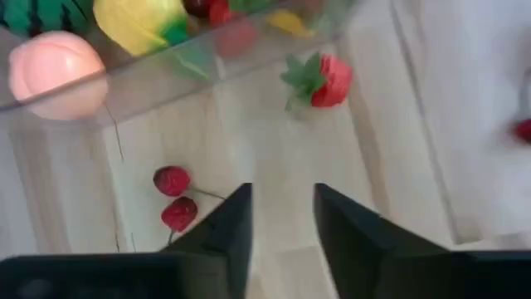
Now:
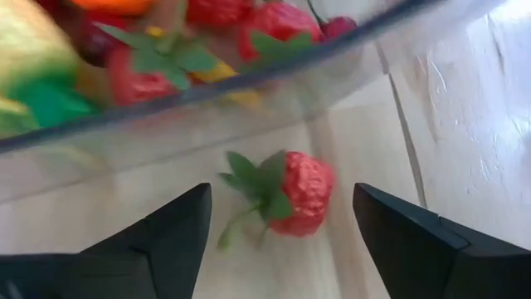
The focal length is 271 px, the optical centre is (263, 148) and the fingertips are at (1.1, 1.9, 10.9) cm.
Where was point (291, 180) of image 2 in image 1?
[324, 67]
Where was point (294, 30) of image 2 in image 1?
out of view
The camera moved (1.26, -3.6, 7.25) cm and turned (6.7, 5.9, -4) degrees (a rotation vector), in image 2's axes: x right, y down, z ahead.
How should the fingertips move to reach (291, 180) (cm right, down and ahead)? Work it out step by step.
Match in image 1: (324, 67)
Lens distortion: small
Corrected for the turn = (324, 67) rotated by (-6.7, -5.9, 4) degrees = (298, 105)
Shift in y = 105 - 180 = -75 px
Pixels from centre = 105 - 148 = -43 px
Depth = (focal length * move down - pixels from centre * move ahead) / shift = (271 * (-3.6) - (-43) * 7.25) / (-75) = (-975.6 - (-311.75)) / (-75) = -663.85 / (-75) = 8.9 cm
Right of the camera = (x - centre x) * depth / focal length = (291 - 263) * 8.9 / 271 = 0.9 cm
Down from the camera = (y - centre y) * depth / focal length = (180 - 148) * 8.9 / 271 = 1.1 cm
From the fingertips = (right, down, depth) - fingertips = (0.9, 1.1, 8.9) - (1.1, 1.9, 10.9) = (-0.2, -0.8, -2.0) cm
Would the fingertips close on that exact spot? maybe
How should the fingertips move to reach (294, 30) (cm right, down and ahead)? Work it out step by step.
Match in image 1: out of view, so can't triangulate
Depth by eye: about 9.8 cm
Right of the camera = (x - centre x) * depth / focal length = (294 - 263) * 9.8 / 271 = 1.1 cm
Down from the camera = (y - centre y) * depth / focal length = (30 - 148) * 9.8 / 271 = -4.3 cm
From the fingertips = (right, down, depth) - fingertips = (1.1, -4.3, 9.8) - (1.1, 1.9, 10.9) = (0.0, -6.2, -1.1) cm
Would the fingertips close on that exact spot? no
